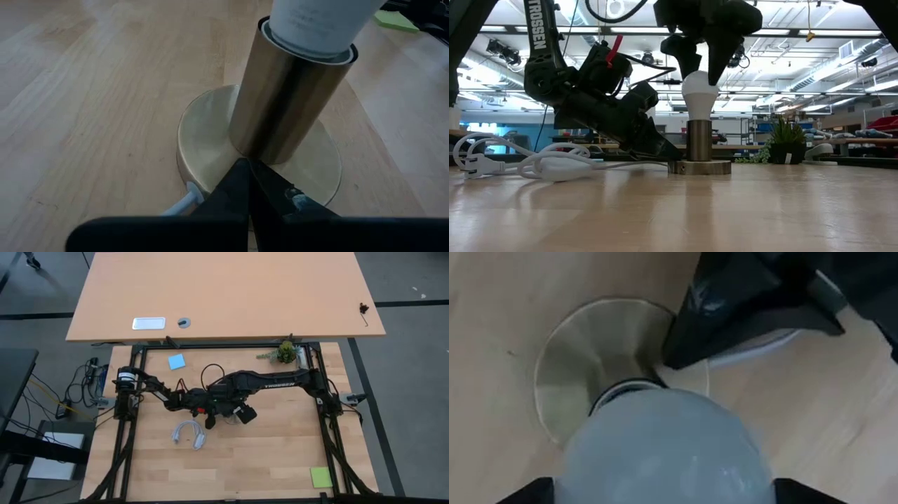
Input: whats the distance to the globe @ (664, 502) from the gripper fingers
Tell me briefly.
Output: The globe @ (664, 502) is located 0.5 in from the end effector's fingertips.
